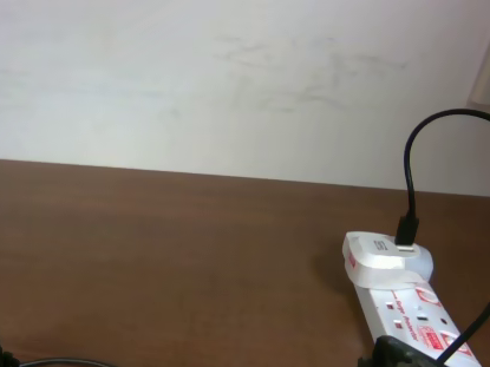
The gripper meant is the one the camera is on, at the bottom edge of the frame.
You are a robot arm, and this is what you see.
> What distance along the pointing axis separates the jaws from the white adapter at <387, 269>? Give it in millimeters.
215 mm in the pointing direction.
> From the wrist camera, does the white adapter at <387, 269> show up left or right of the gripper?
Right for the white adapter at <387, 269>.
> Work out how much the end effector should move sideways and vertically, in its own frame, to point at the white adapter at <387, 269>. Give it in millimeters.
You'd move 174 mm right and 116 mm down.
